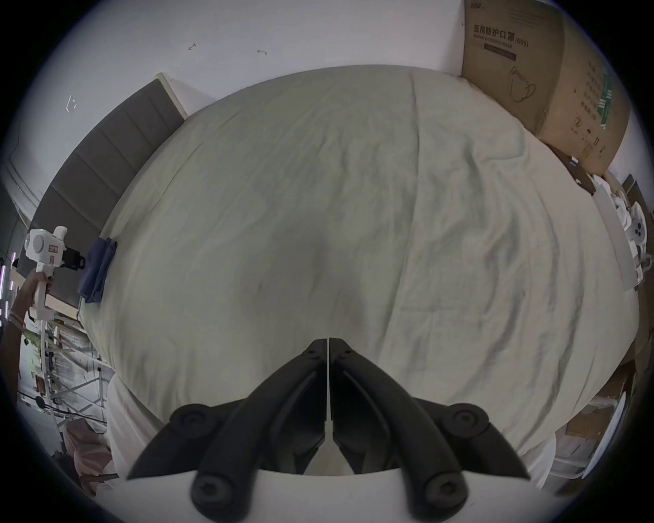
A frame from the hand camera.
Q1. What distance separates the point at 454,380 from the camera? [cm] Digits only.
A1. 11.2

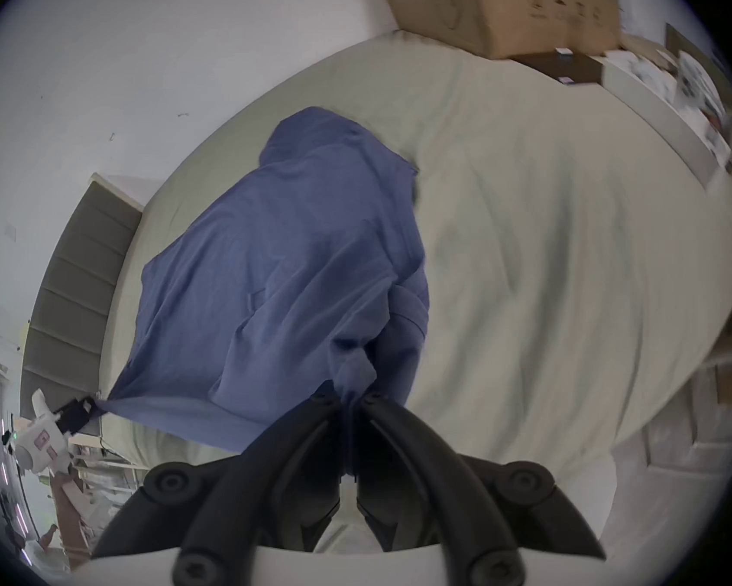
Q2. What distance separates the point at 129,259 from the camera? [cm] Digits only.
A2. 67.2

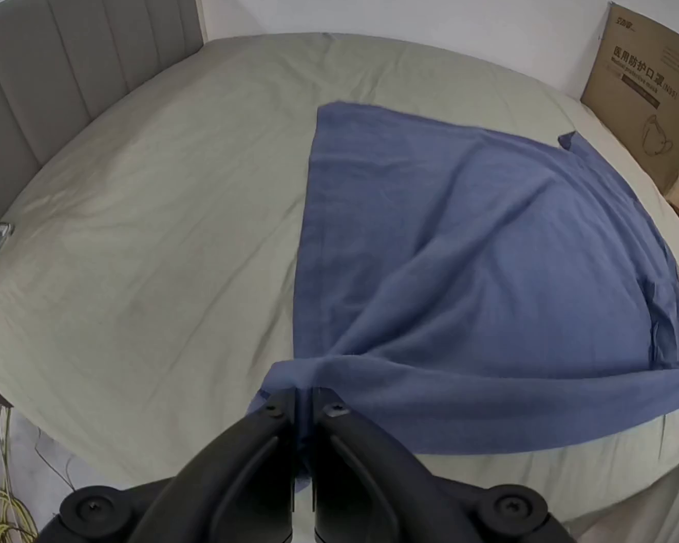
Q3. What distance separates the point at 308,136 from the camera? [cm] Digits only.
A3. 34.7

